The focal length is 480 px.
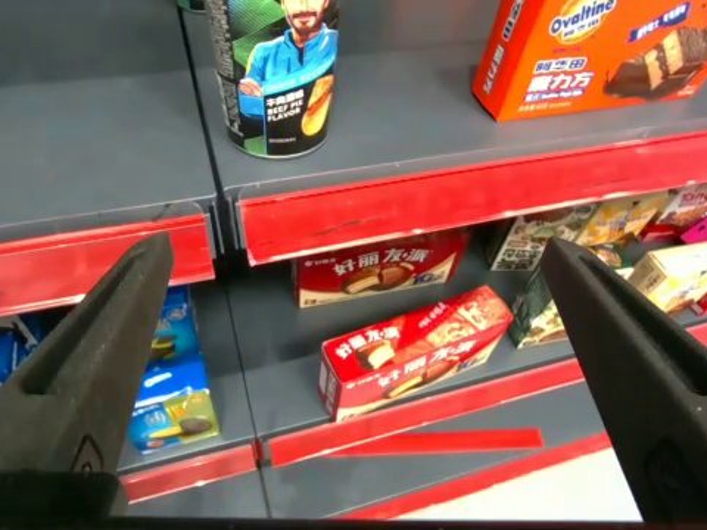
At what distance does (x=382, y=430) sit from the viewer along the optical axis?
2.224ft

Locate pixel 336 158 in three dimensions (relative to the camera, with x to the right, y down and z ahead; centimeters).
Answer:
(-1.2, -7.0, 31.7)

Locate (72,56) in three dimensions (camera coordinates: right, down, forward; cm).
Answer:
(-21.4, -15.9, 35.3)

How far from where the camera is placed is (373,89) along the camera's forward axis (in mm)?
371

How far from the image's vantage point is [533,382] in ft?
2.416

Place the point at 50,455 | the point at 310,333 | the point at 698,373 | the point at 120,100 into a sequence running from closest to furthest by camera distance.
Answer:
1. the point at 50,455
2. the point at 698,373
3. the point at 120,100
4. the point at 310,333

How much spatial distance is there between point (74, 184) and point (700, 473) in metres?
0.300

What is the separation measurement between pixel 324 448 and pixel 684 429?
0.637m

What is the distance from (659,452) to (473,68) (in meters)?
0.374

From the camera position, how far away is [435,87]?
37.9 cm

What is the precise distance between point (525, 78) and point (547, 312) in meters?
0.424

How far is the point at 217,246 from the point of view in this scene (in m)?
0.291

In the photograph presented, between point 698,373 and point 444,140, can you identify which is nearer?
point 698,373

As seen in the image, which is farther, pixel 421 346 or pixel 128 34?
pixel 421 346

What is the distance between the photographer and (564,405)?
107.8 cm

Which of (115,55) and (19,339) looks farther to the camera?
(19,339)

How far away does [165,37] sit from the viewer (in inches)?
15.23

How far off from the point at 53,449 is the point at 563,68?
14.26 inches

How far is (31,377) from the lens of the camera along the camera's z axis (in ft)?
0.245

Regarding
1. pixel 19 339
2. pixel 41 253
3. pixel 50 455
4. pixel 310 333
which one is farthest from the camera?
pixel 310 333

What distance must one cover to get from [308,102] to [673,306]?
27.77 inches

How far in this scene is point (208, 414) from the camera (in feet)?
1.814

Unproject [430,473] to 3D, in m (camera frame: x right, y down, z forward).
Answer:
(0.146, 0.399, 0.931)
